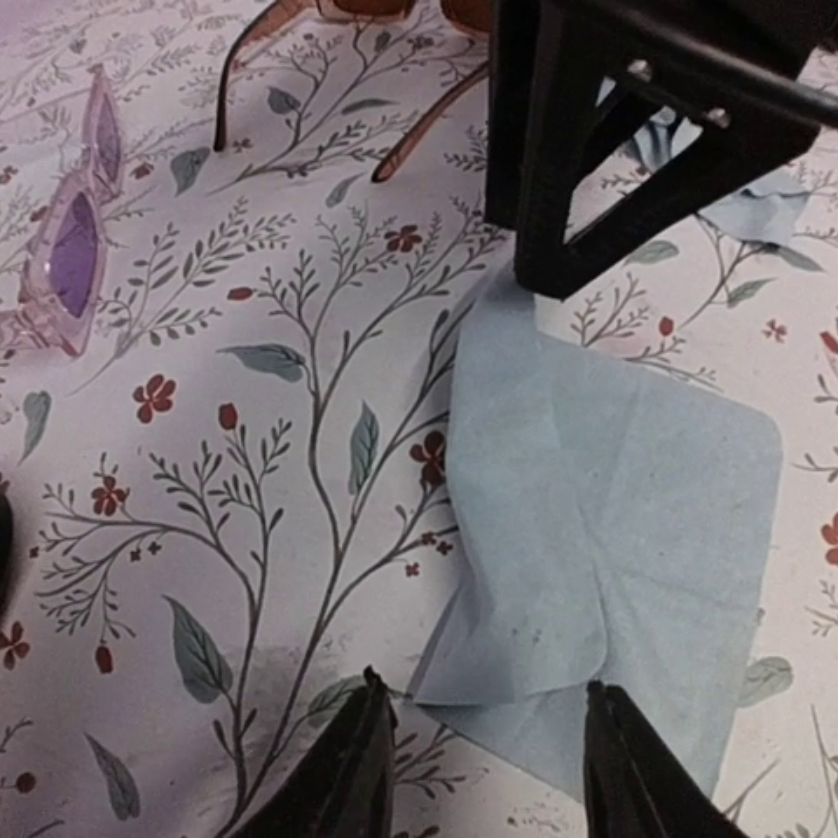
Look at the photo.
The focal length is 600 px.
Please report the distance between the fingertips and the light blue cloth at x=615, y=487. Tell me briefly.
roughly 8.9 centimetres
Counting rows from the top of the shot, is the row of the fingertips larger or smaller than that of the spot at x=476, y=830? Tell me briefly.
The row number is smaller for the fingertips.
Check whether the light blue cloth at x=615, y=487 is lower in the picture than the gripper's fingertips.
no
